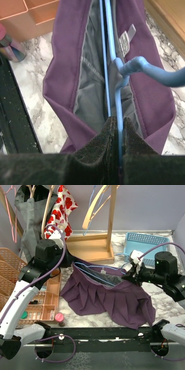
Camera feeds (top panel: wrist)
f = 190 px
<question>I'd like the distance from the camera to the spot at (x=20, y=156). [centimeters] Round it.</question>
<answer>It's 4 cm away.</answer>
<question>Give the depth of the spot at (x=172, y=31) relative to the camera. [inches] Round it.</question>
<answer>Its depth is about 18 in.</answer>
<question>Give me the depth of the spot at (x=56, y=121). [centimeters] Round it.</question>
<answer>The camera is 45 cm from the spot at (x=56, y=121).</answer>
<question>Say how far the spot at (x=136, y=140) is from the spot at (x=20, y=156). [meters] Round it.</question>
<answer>About 0.06 m, straight-line.</answer>
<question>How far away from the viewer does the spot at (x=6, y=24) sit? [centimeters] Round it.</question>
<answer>It's 45 cm away.</answer>
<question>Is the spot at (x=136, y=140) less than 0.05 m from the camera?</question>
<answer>no</answer>
